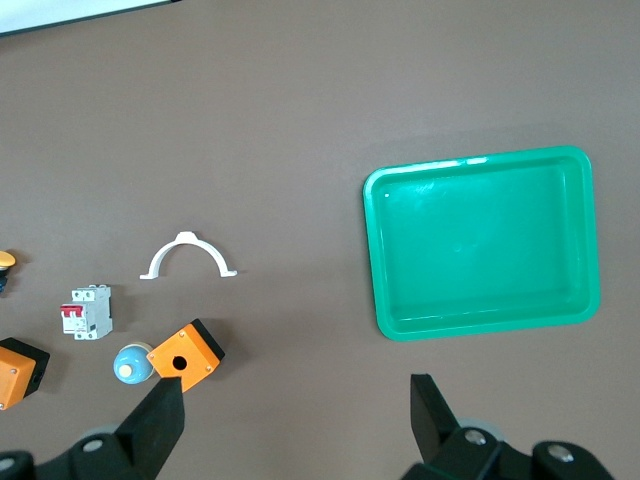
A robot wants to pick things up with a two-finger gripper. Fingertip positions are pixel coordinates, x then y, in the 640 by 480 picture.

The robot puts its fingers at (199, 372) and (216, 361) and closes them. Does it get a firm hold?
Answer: No

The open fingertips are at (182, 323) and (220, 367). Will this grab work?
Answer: Yes

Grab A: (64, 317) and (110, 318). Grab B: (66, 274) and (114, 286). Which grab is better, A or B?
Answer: A

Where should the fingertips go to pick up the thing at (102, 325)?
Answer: [[62, 301], [112, 311]]

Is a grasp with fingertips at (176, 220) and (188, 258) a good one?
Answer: Yes

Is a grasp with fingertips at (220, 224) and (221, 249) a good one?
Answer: No

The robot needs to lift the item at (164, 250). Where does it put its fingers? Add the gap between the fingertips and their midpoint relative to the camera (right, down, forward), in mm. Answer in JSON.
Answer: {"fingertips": [[187, 225], [188, 250]], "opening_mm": 39, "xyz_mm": [-212, -5, 610]}

